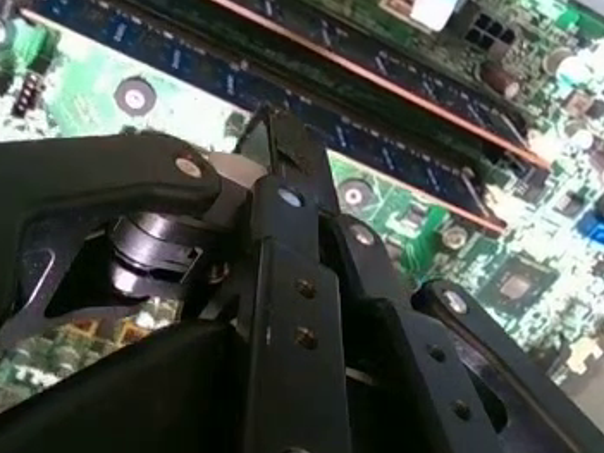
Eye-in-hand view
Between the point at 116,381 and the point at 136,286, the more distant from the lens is the point at 136,286.
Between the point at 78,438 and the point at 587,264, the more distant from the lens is the point at 587,264.
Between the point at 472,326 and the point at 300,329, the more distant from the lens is the point at 472,326.
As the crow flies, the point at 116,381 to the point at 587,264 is 8 inches.
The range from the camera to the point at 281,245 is 4 inches.
